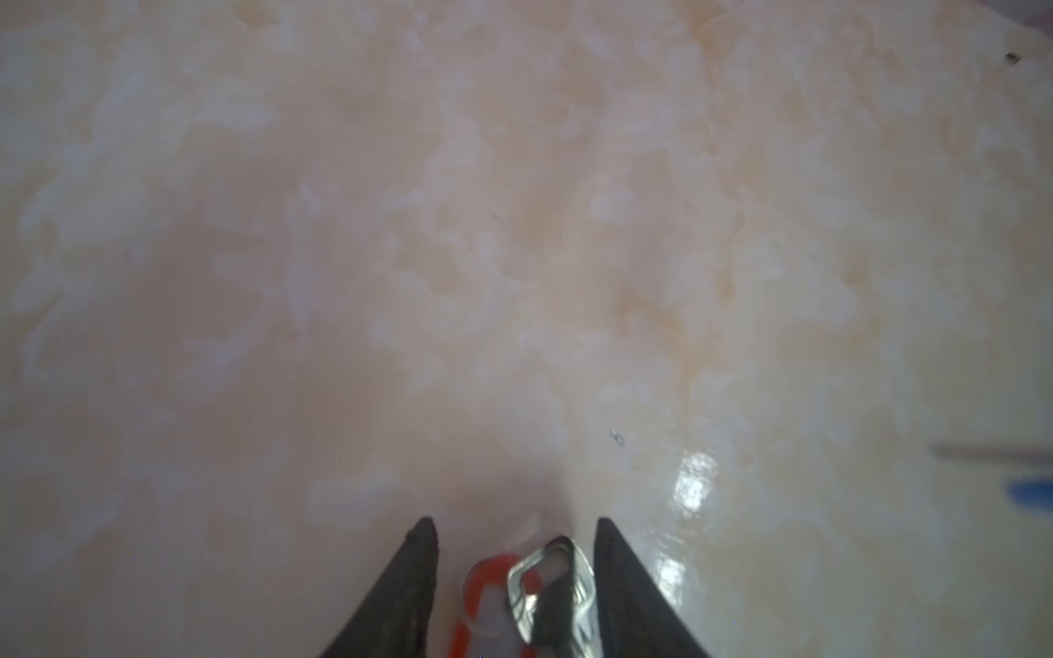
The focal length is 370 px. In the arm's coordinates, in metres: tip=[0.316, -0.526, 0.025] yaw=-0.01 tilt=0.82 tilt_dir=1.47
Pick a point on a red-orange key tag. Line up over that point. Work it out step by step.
Red-orange key tag: at (484, 574)
Going straight down, the gripper lands at: (504, 534)
Offset right in the image ≈ -0.006 m
Offset up in the image ≈ -0.009 m
Image right, in the arm's axes = (cos(yaw), sin(yaw)) = (cos(-0.01), sin(-0.01)) = (1.000, -0.010)
Image up, in the arm's axes = (-sin(yaw), cos(yaw)) = (0.010, 1.000)
Move = offset right × image right + offset up × image up = -0.006 × (1.000, -0.010) + (-0.009) × (0.010, 1.000) = (-0.006, -0.009) m
Goal = tip + move = (0.316, -0.526) + (-0.006, -0.009) = (0.310, -0.535) m
Distance to move = √((-0.006)² + (-0.009)²) = 0.011 m
Already lined up (within 0.02 m)? 0.011 < 0.02, so yes
